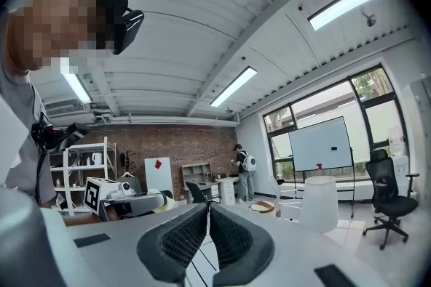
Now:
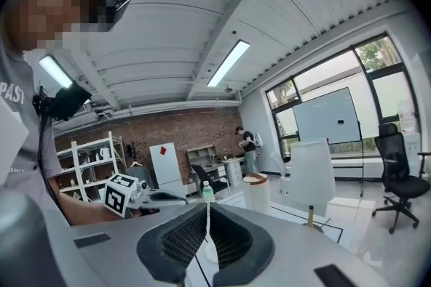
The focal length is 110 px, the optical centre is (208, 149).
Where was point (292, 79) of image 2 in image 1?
[289, 106]
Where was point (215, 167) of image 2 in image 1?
[208, 185]
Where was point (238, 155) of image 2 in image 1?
[232, 174]
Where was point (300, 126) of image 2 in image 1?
[294, 150]
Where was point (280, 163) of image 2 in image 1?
[275, 185]
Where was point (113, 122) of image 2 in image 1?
[110, 127]
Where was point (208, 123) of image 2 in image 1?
[205, 140]
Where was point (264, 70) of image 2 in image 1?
[264, 96]
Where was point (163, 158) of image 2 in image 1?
[157, 171]
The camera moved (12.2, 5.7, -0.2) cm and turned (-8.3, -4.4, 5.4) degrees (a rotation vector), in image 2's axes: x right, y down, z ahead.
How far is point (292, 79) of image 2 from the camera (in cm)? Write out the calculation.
In image 1: (289, 106)
Lens distortion: too large to triangulate
Estimated depth ≈ 215.0 cm
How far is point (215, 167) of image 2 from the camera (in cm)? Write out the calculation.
In image 1: (208, 185)
Lens distortion: small
Without the rotation = (208, 185) rotated by (8.3, 4.4, -5.4) degrees = (219, 168)
Parallax in x = 219 − 215 = 4 px, too small to triangulate
Estimated depth ≈ 290.5 cm
